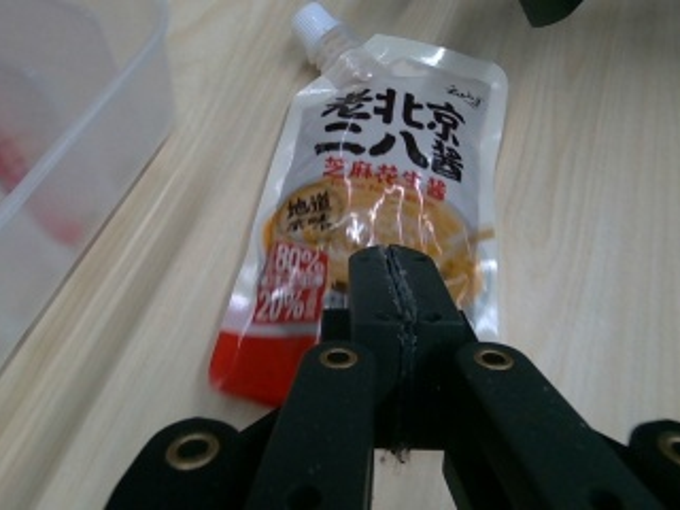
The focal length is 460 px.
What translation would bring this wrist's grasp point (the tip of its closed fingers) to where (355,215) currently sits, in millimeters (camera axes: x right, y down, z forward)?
(-6, -21, 47)

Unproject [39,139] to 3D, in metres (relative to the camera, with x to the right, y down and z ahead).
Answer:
(-0.089, -0.034, 0.137)

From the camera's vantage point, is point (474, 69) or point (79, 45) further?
point (474, 69)

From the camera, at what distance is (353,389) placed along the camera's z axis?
0.063 m

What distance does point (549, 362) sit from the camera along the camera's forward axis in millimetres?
162

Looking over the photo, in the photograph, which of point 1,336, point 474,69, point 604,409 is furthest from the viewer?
point 474,69

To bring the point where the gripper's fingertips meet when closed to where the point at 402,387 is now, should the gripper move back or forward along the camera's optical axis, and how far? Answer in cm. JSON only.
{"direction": "back", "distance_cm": 3.6}

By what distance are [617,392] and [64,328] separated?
0.622 ft

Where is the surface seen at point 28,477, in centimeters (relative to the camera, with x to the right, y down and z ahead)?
(-8.9, 6.3, 13.2)

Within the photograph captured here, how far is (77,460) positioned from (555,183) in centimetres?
20.4

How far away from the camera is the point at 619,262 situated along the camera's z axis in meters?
0.184

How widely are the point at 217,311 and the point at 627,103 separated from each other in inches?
8.65

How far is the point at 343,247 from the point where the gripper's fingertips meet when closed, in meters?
0.043

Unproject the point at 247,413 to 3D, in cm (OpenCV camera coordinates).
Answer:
(-2.9, 5.0, 14.5)

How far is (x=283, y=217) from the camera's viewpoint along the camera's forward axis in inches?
6.49

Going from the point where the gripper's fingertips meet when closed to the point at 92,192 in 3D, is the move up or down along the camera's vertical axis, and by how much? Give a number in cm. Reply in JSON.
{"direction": "up", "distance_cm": 2.8}

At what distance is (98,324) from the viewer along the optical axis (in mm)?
153

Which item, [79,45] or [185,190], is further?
[185,190]

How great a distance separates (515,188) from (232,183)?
0.118 m

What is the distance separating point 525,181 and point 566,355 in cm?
7.6

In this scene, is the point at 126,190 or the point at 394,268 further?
the point at 126,190

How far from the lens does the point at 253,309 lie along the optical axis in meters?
0.151

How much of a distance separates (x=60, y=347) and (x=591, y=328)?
0.607 feet

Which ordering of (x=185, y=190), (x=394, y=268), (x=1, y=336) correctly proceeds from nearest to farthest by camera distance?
(x=394, y=268)
(x=1, y=336)
(x=185, y=190)

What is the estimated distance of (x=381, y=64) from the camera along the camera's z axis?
201mm

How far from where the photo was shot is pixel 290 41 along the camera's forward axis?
0.732 ft

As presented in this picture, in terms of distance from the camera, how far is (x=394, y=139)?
0.570 feet
